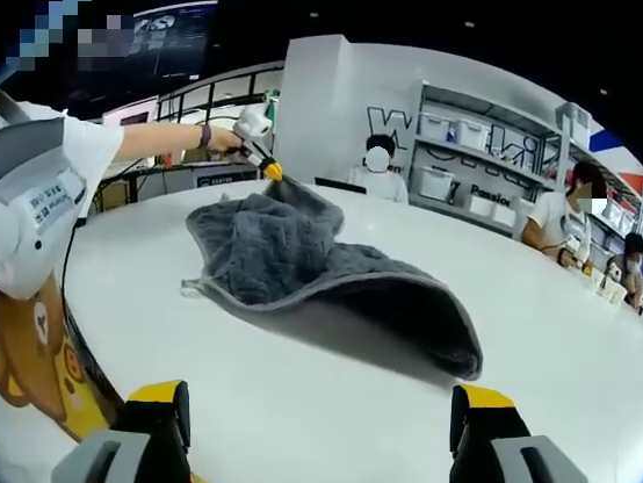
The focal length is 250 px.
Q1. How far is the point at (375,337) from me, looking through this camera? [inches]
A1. Estimated at 9.2 in.

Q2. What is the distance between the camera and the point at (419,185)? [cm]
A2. It's about 210.7 cm away.

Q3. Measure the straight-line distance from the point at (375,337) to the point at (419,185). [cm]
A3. ~215.0 cm

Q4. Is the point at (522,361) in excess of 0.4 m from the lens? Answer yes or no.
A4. No.

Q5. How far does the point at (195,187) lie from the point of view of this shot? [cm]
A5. Looks like 215.9 cm.

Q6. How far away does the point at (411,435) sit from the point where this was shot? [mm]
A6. Close to 126 mm.

